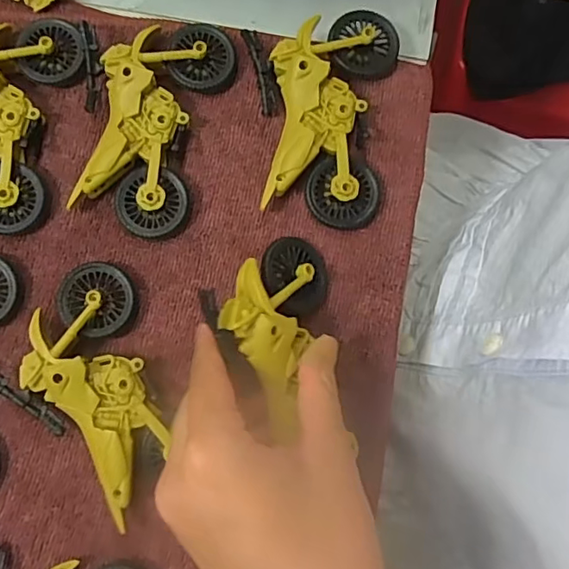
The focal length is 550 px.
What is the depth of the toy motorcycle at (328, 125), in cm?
28.6
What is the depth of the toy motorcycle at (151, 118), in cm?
28.6
